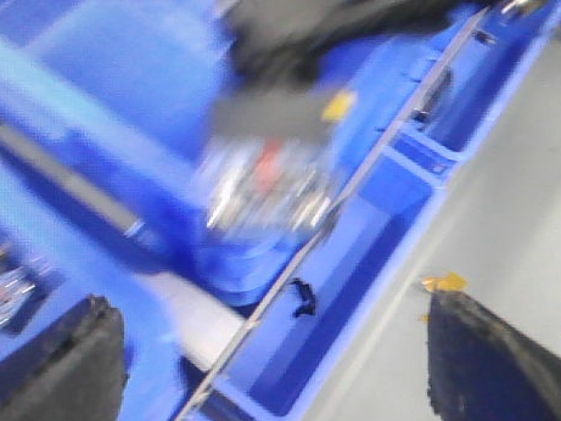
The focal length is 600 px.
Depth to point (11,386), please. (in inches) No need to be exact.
about 3 in
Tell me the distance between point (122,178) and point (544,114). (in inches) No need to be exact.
about 51 in
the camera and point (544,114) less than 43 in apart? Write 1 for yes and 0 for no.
0
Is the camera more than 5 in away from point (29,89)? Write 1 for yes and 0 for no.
1
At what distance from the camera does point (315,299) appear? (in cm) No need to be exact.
about 96 cm
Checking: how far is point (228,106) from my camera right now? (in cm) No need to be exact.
about 17 cm
